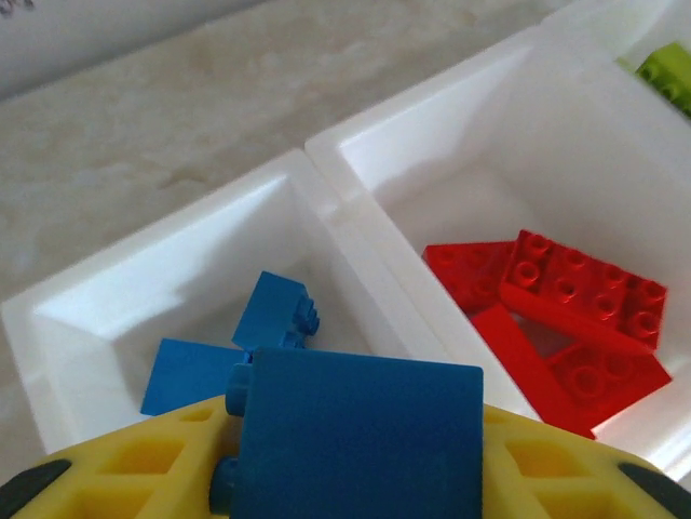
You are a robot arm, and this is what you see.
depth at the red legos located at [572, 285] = 0.174 metres
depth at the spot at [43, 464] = 0.063 metres
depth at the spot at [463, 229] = 0.235 metres
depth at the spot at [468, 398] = 0.069 metres
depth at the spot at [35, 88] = 0.290 metres
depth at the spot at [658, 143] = 0.162 metres
